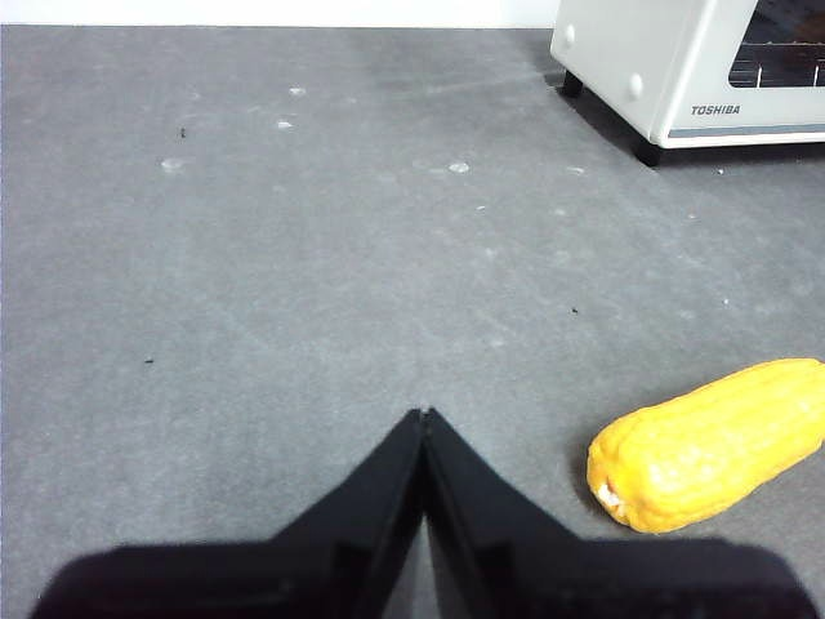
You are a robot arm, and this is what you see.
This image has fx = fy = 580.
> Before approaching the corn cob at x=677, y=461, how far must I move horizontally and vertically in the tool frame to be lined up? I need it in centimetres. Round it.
Right 9 cm and down 5 cm
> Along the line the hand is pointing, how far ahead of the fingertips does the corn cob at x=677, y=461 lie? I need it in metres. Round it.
Approx. 0.07 m
